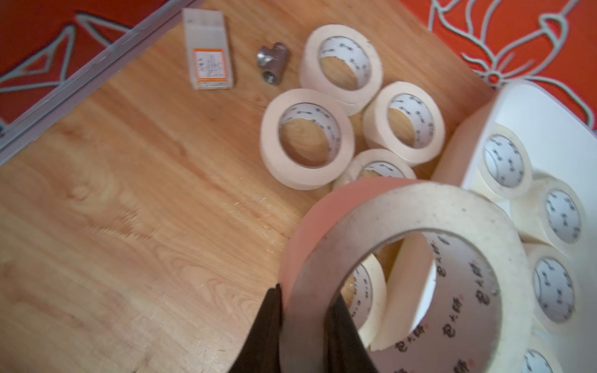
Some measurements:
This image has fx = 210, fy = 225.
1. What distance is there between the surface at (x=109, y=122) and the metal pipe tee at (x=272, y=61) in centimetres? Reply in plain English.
The distance of the surface at (x=109, y=122) from the metal pipe tee at (x=272, y=61) is about 20 centimeters.
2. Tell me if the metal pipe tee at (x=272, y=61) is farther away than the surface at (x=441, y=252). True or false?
True
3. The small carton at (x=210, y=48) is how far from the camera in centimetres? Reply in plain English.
From the viewpoint of this photo, the small carton at (x=210, y=48) is 26 centimeters away.
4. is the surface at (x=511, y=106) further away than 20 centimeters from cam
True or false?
True
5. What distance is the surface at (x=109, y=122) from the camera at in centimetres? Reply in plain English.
The z-distance from the camera to the surface at (x=109, y=122) is 23 centimeters.
